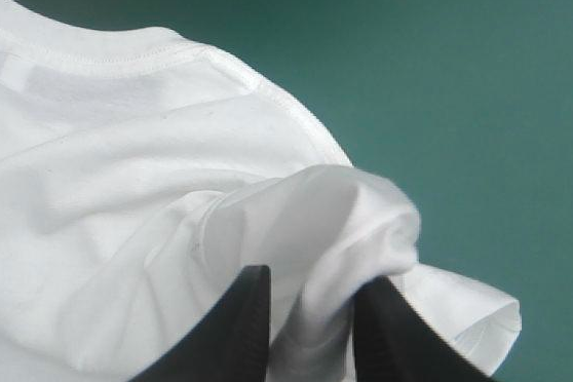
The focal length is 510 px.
How far must I push the gripper forward so the fingertips line up with the T-shirt at (149, 167), in mm?
Answer:
122 mm
Which way should the end effector shift to line up with the T-shirt at (149, 167), left or right?
Answer:
Left
